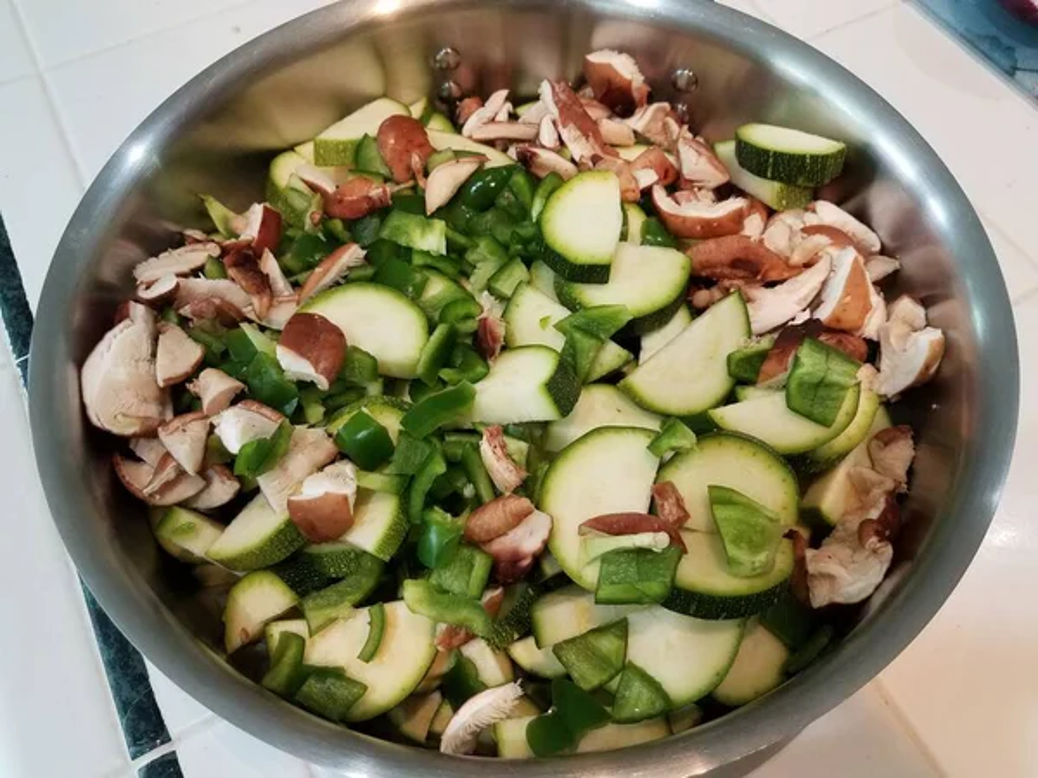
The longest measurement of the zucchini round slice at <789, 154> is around 1.5 inches.
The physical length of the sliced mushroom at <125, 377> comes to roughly 1.7 inches.
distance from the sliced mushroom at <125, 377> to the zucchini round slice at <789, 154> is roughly 9.4 inches
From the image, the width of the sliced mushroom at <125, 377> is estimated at 1.0 inches.
